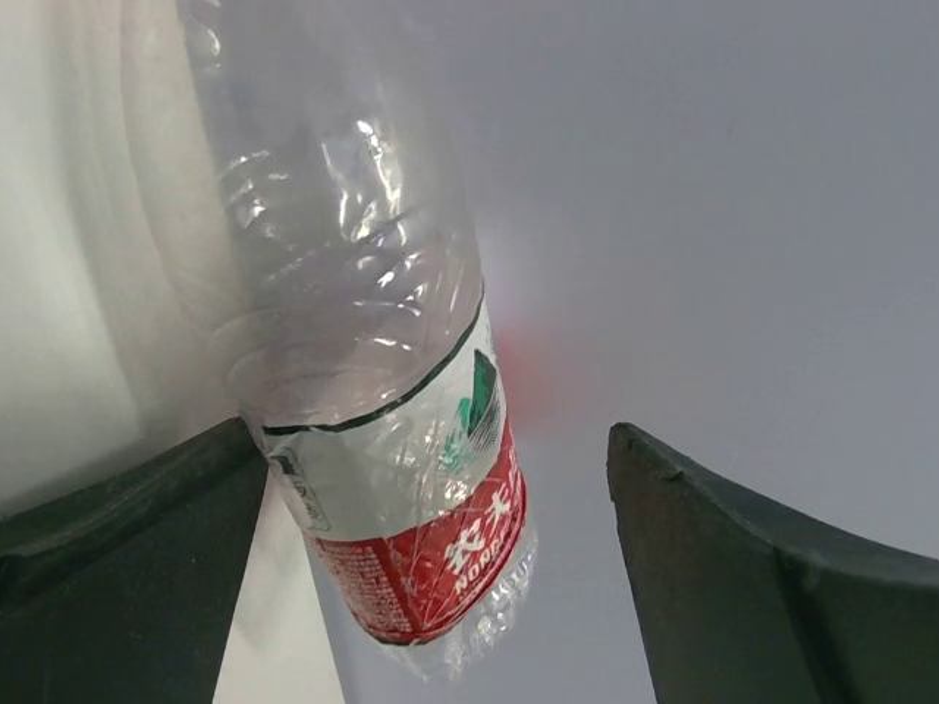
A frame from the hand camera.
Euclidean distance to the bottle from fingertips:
38 mm
